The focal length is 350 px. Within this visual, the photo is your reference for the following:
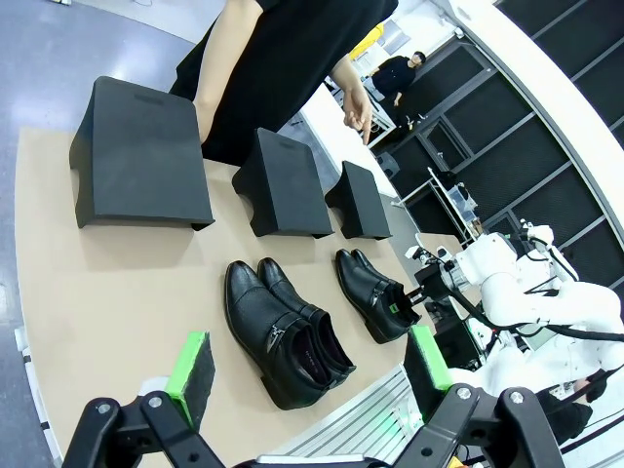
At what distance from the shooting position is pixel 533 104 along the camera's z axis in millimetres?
3612

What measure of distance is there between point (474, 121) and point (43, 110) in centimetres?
472.0

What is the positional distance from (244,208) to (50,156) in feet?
1.40

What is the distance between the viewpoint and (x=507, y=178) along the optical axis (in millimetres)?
4106

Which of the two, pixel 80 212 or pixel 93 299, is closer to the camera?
pixel 93 299

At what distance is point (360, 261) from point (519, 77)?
13.915 ft

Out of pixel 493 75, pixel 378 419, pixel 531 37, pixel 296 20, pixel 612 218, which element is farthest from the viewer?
pixel 493 75

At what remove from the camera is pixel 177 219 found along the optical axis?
1.707 feet

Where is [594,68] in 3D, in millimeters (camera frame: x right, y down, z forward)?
(3464, -2092, 2944)

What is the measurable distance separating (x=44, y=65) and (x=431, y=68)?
15.474 ft

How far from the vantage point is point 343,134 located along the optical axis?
1.76 meters

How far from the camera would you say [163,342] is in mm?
452

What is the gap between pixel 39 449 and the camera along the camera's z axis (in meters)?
0.74

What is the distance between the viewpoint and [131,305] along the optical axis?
1.456 feet

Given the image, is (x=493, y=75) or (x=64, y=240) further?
(x=493, y=75)

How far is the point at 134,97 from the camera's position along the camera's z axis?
504 mm

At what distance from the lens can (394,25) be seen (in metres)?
4.31

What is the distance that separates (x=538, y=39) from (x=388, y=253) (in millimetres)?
4260

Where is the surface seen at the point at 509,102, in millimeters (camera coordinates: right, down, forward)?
(2612, -1803, 3924)

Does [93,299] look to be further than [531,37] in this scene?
No

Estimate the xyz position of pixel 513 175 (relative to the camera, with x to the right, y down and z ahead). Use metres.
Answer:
(2.628, -0.826, 4.047)

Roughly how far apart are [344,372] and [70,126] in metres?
1.75

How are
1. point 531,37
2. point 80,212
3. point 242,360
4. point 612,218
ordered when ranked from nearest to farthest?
point 80,212 → point 242,360 → point 612,218 → point 531,37
